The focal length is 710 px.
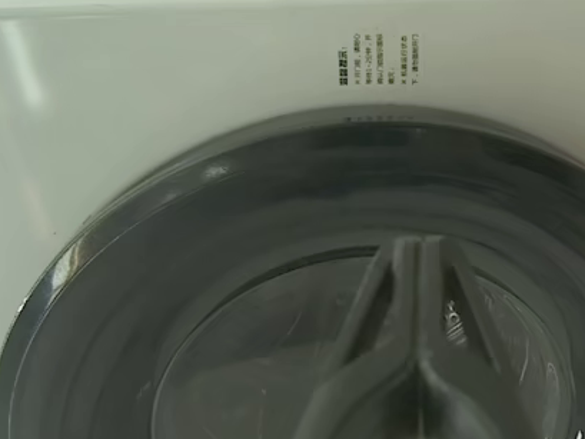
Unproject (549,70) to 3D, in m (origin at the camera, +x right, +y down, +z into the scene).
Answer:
(0.152, -0.090, 0.400)

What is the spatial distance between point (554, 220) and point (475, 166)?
62mm

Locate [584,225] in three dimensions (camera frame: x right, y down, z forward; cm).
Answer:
(17.9, 0.3, 40.7)

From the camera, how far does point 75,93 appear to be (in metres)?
0.432

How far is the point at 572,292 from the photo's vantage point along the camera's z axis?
1.434 ft

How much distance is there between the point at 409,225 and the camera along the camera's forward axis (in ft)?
1.399

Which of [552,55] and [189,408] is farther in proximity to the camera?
[189,408]

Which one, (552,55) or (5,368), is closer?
(552,55)

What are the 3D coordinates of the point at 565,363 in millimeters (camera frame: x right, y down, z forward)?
(194, 104, 472)

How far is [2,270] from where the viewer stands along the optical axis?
478 mm

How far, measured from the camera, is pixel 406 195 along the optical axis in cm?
42.1

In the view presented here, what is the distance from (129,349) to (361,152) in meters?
0.197

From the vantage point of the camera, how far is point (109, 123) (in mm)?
437

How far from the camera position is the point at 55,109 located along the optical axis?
437 mm

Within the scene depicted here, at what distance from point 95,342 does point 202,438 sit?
121 mm

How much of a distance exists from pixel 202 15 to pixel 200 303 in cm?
17.7

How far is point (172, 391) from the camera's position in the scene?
1.662 ft

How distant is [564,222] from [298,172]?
0.538 feet

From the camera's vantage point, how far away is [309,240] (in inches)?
17.59

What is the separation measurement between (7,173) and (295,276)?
17.7 centimetres
